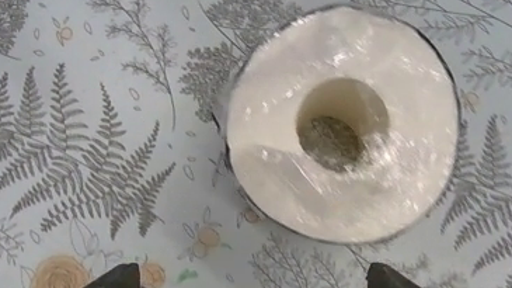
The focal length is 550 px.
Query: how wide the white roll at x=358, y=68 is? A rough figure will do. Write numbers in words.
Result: Ten centimetres.
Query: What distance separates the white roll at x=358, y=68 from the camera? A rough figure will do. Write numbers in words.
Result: Twenty-three centimetres.
